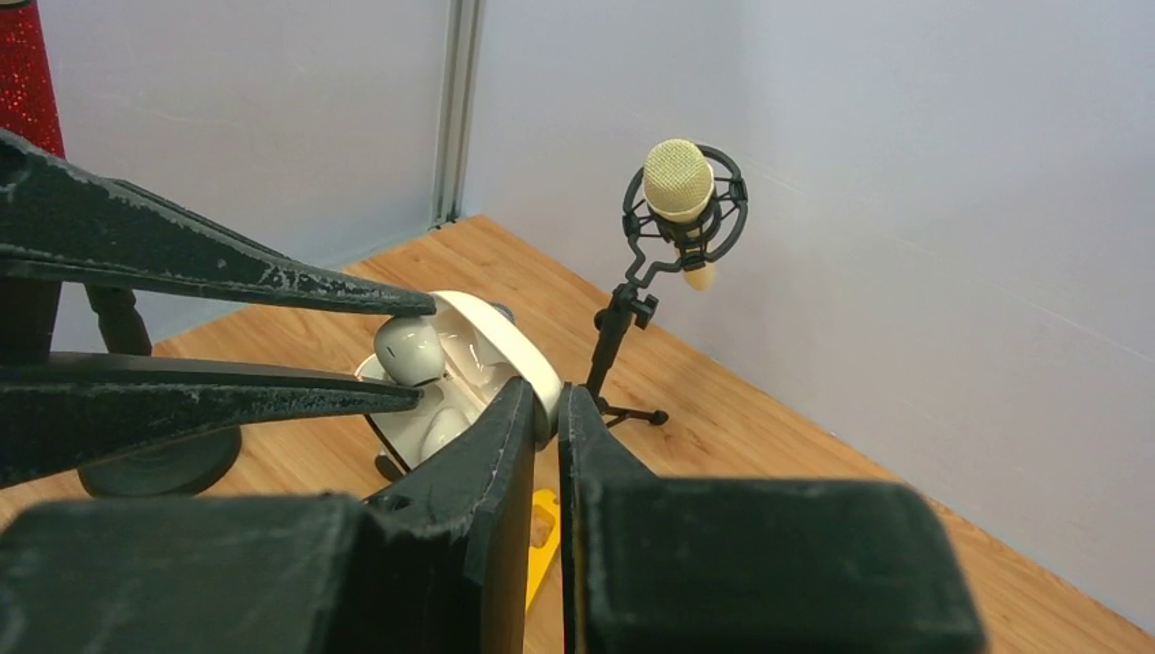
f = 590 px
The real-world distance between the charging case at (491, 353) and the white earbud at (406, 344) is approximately 1.0 inches.
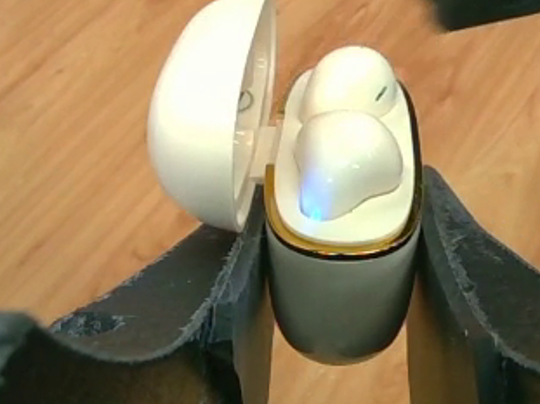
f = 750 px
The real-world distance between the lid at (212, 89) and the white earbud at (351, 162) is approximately 0.8 inches.
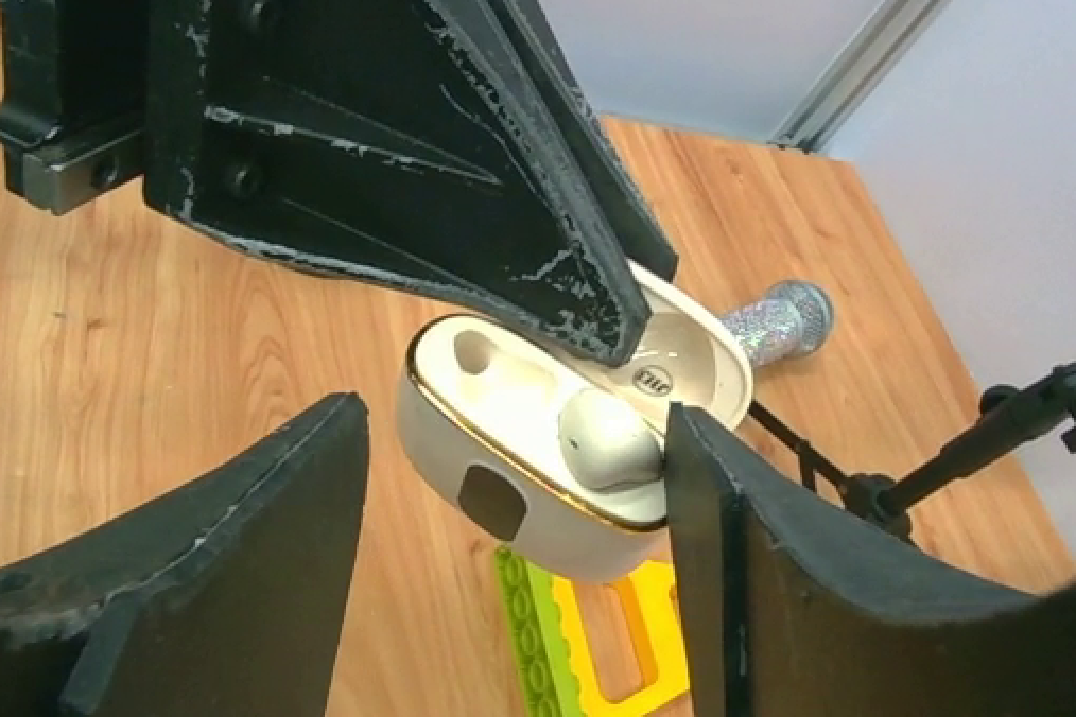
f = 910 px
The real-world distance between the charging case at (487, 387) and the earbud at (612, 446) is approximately 0.9 inches.
